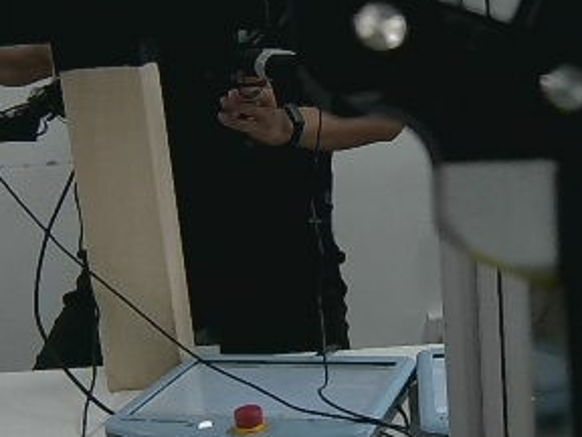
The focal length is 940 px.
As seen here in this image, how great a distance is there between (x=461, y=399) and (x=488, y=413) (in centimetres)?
1.6

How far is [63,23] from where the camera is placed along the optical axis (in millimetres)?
1121

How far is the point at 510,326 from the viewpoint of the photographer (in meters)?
0.483

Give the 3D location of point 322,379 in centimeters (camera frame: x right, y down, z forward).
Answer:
(3.6, 18.6, 108.9)

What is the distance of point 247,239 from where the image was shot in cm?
145.2

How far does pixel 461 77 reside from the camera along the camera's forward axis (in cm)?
13.7

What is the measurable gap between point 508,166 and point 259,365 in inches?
40.69

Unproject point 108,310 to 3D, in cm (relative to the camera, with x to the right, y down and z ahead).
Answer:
(-22.0, 11.2, 118.4)

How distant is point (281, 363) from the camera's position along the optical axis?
3.793ft

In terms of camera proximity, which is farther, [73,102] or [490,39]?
[73,102]

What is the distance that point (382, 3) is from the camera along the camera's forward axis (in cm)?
13.6

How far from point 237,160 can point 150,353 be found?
0.360m

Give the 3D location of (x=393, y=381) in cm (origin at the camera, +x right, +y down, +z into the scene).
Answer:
(11.3, 18.2, 104.0)

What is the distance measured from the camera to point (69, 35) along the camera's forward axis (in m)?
1.123

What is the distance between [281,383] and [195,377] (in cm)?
11.4

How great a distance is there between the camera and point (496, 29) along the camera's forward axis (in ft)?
0.444

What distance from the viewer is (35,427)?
112.0cm

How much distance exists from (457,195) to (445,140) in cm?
1.1
